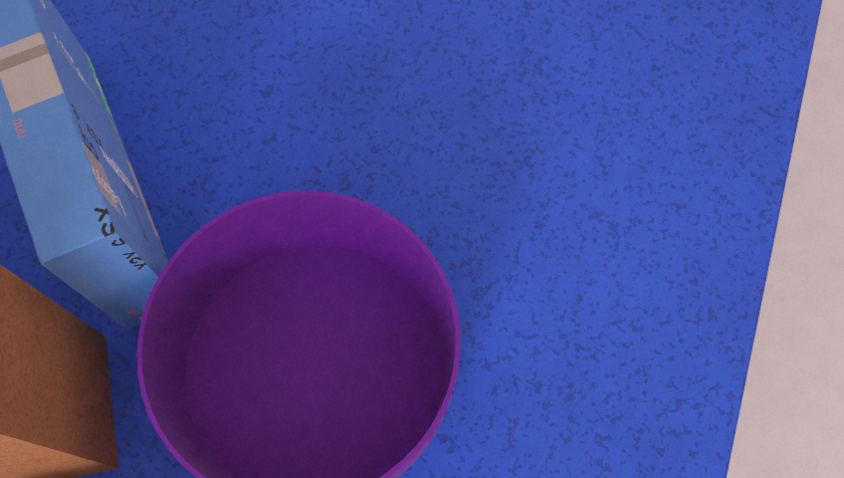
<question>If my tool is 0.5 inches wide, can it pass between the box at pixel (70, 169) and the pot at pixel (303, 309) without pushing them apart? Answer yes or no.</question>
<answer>No</answer>
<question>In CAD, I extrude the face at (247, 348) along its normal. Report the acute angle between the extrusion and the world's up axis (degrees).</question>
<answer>0</answer>
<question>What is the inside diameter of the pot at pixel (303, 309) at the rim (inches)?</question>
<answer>5.5</answer>
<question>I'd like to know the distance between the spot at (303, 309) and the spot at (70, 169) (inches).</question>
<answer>5.6</answer>
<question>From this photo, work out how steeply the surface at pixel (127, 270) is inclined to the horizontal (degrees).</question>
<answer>90</answer>
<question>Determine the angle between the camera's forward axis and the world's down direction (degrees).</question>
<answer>19</answer>
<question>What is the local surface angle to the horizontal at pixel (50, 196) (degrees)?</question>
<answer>0</answer>
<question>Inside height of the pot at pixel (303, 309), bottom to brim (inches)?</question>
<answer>2.5</answer>
